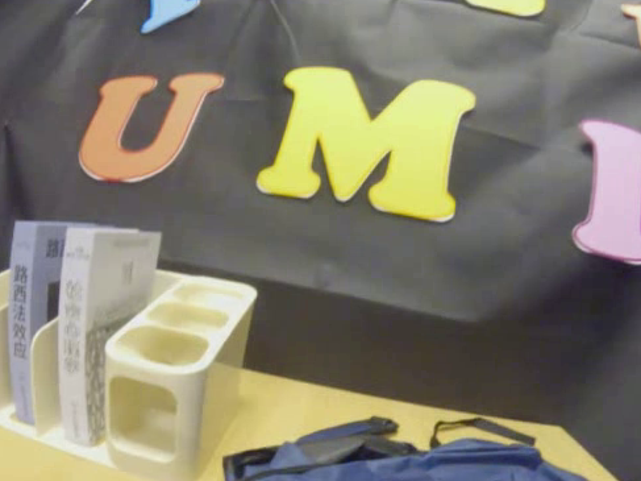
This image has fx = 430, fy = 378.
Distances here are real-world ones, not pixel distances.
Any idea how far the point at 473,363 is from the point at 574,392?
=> About 22.3 cm.
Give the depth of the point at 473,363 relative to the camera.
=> About 70.1 cm.
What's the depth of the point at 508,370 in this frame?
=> About 69.2 cm.
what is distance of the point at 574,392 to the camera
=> About 67.0 cm.
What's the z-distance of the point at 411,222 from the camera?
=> About 74.8 cm.
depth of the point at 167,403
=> About 35.4 cm.
